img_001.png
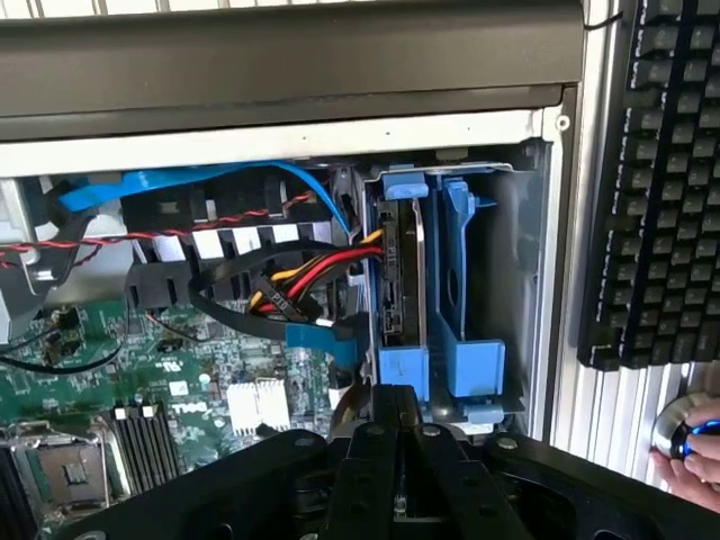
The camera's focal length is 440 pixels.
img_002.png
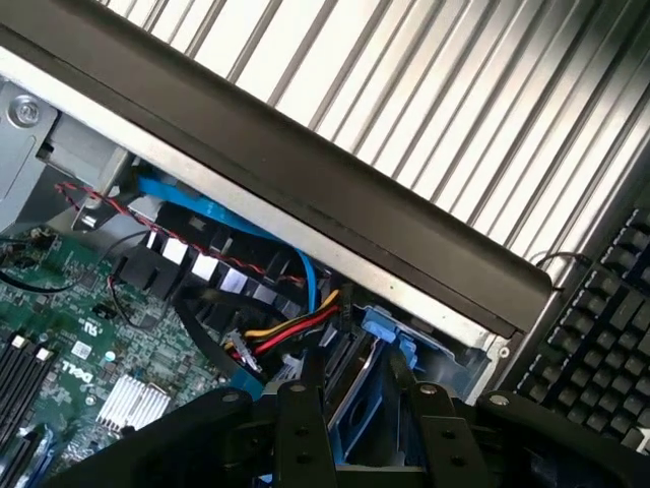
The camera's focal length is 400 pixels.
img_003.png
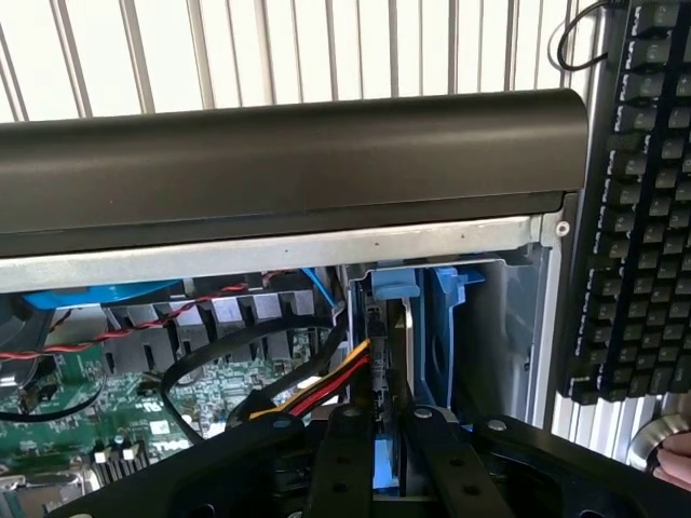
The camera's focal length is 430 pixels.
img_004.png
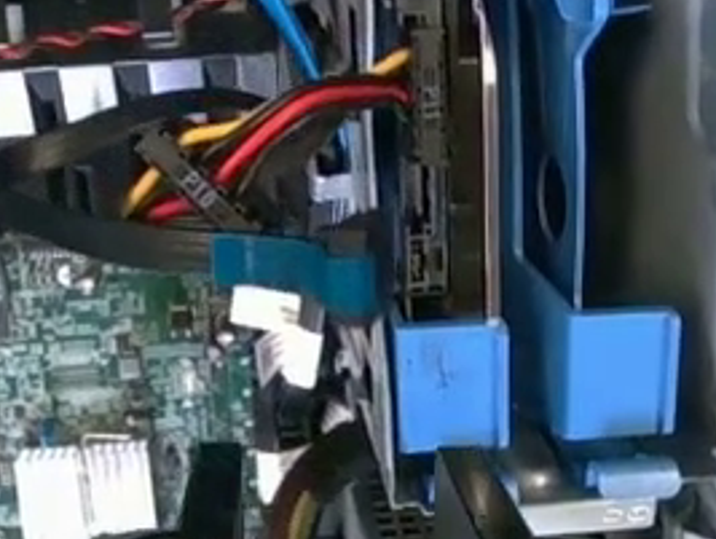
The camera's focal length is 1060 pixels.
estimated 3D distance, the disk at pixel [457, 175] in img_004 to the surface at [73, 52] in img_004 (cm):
9.5
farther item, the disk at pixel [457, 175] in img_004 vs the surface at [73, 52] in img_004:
surface at [73, 52] in img_004
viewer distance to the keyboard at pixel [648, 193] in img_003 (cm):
28.8
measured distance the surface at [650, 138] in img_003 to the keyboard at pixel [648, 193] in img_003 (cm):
3.7
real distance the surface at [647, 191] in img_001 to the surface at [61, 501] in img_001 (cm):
52.0
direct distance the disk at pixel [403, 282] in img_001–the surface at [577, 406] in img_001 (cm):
29.9
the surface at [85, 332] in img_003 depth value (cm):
31.0
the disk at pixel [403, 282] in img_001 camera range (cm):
18.8
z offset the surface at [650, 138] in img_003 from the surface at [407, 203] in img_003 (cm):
14.6
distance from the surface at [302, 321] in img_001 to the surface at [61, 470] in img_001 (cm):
34.3
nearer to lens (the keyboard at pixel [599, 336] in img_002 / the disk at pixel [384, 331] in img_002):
disk
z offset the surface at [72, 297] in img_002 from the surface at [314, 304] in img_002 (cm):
8.2
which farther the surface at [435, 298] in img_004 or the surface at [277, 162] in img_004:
surface at [435, 298] in img_004
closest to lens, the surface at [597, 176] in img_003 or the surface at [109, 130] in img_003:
surface at [109, 130] in img_003
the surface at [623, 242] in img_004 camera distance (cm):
26.6
